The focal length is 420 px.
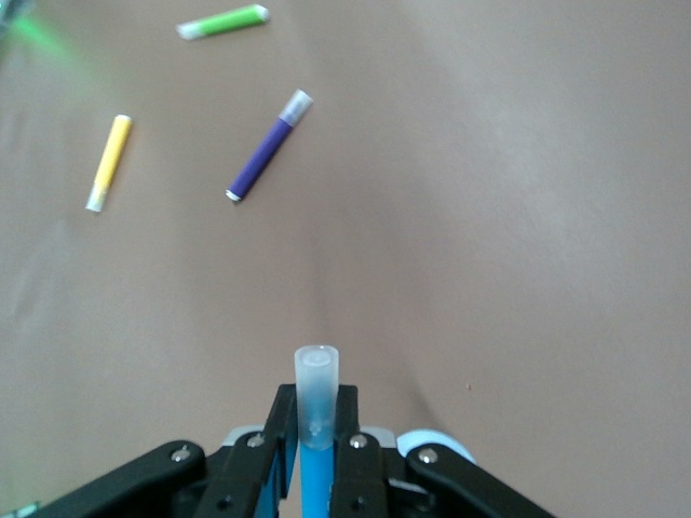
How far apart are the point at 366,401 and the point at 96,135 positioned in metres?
0.53

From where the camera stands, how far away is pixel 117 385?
45.6cm

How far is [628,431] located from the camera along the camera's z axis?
260mm

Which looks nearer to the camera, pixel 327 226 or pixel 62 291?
pixel 327 226

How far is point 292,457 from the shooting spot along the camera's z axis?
0.466 ft

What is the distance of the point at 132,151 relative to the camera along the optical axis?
1.766ft

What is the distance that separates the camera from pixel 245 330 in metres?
0.40

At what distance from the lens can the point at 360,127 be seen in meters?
0.40

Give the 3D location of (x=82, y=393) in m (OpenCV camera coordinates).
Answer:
(-0.305, 0.153, 0.476)

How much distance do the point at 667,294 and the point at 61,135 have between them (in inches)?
29.91

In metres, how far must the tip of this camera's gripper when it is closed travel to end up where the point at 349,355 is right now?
0.19

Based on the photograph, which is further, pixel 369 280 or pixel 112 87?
pixel 112 87

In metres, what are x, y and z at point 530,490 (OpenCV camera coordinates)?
(0.121, 0.153, 0.275)

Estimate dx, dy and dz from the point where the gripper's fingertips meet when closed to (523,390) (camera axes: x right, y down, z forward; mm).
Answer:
(133, 31, 127)

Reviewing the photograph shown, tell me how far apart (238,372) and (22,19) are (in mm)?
827

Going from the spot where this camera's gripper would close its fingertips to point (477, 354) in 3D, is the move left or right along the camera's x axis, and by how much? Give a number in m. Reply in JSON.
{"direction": "right", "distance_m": 0.107}

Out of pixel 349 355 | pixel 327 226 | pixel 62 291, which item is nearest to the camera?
pixel 349 355

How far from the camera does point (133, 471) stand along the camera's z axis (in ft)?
0.34

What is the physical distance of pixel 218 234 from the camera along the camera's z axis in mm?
442

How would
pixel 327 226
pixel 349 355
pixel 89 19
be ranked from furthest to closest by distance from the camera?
pixel 89 19 > pixel 327 226 > pixel 349 355

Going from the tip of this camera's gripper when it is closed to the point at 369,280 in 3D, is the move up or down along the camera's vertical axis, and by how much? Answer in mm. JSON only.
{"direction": "up", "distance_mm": 43}

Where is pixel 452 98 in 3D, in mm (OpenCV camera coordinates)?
(92, -142, 364)

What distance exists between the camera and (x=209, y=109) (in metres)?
0.49

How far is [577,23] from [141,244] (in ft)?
1.60

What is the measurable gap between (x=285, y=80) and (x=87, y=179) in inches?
12.64

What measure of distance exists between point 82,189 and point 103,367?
9.97 inches

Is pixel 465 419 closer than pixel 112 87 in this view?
Yes
